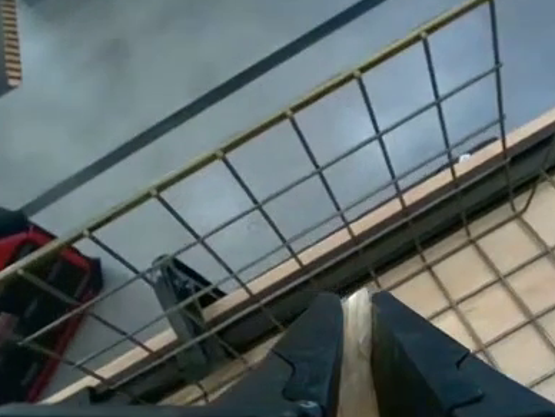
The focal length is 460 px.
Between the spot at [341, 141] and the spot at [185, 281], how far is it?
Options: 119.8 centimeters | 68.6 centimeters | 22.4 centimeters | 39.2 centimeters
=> 119.8 centimeters
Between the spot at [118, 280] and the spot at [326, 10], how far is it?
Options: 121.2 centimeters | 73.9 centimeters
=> 121.2 centimeters
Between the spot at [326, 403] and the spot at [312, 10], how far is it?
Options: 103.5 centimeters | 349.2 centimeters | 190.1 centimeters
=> 190.1 centimeters
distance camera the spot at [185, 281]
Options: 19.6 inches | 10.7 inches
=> 10.7 inches
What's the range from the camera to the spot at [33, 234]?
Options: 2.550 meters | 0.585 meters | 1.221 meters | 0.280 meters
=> 1.221 meters
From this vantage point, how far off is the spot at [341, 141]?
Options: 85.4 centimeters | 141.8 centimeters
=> 141.8 centimeters
